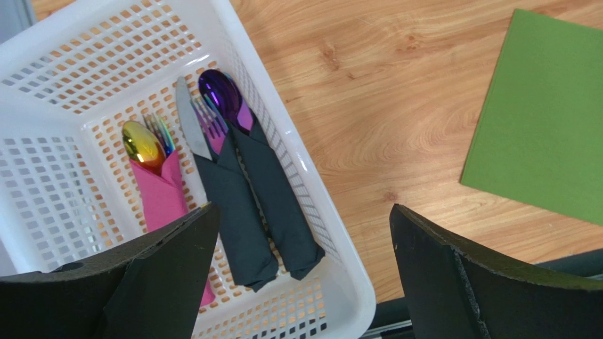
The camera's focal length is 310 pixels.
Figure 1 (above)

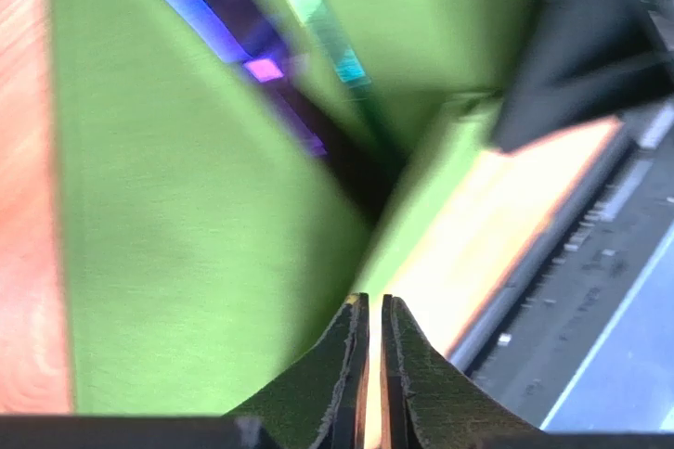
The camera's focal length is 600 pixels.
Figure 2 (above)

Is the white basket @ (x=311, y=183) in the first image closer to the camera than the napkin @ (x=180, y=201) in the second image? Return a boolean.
False
